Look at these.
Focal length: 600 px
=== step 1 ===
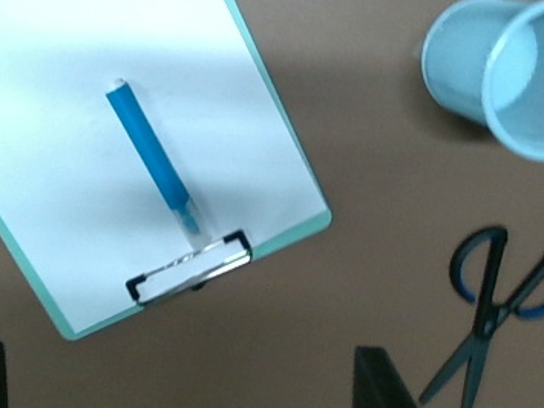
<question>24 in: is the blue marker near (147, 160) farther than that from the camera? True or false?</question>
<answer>False.</answer>
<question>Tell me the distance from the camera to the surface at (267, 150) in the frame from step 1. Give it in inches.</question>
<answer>16.5 in.</answer>
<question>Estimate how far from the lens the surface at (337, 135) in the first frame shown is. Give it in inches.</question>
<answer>16.7 in.</answer>
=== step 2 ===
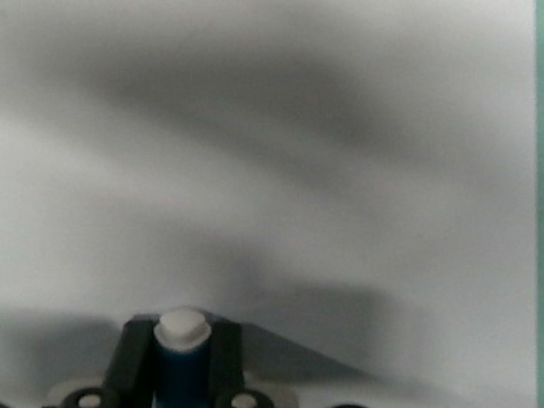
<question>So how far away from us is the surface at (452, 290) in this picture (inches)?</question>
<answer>6.4 in.</answer>
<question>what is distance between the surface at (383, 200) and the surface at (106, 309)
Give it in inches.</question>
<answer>3.1 in.</answer>
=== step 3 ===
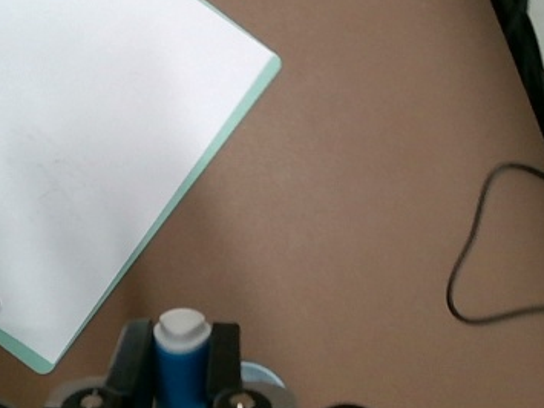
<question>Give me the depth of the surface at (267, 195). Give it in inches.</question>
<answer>18.5 in.</answer>
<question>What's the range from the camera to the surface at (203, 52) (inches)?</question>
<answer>17.9 in.</answer>
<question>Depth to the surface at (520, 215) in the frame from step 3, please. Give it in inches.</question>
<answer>19.5 in.</answer>
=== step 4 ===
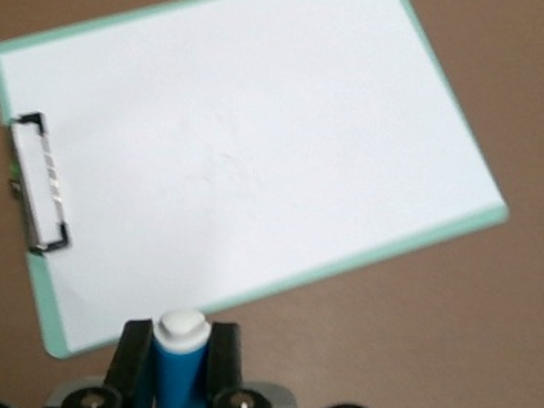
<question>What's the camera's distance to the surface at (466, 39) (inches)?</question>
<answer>17.7 in.</answer>
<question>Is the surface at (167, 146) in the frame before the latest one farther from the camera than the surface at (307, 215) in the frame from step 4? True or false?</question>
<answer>True.</answer>
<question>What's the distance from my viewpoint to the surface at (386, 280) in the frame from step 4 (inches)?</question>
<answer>15.4 in.</answer>
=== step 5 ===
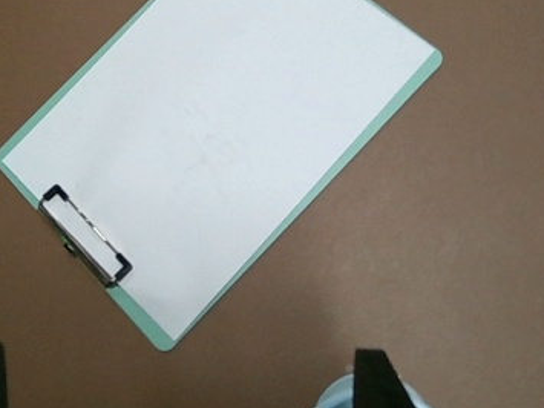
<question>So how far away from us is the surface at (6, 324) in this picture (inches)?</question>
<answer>18.1 in.</answer>
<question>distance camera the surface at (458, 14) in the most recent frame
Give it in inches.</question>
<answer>18.3 in.</answer>
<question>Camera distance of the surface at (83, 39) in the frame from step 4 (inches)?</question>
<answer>16.1 in.</answer>
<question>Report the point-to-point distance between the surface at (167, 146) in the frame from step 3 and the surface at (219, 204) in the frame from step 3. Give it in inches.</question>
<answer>2.4 in.</answer>
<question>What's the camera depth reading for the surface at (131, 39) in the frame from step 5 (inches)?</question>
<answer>19.3 in.</answer>
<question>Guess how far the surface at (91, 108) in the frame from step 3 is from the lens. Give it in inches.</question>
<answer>17.6 in.</answer>
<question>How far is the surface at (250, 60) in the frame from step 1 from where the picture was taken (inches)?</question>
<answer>15.6 in.</answer>
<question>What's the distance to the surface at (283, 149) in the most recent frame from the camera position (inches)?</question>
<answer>18.0 in.</answer>
